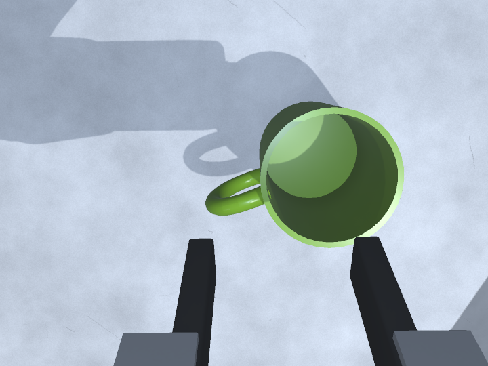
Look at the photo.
Query: Give the lateral move that would center the gripper on the mug near [320, 175]. I need it in centimetres.
Result: 4.0 cm to the right
Query: From the tips of the fingers, how far is it to the point at [297, 150] in centimetres?
Result: 18.2 cm
Query: where's the point at [315, 260] from the tool tip, lateral vertical and depth
I need it in centimetres.
Result: 4.0 cm to the right; 12.6 cm down; 15.1 cm forward
Query: Would the gripper have to move left or right to meet the point at [1, 245]?
Result: left
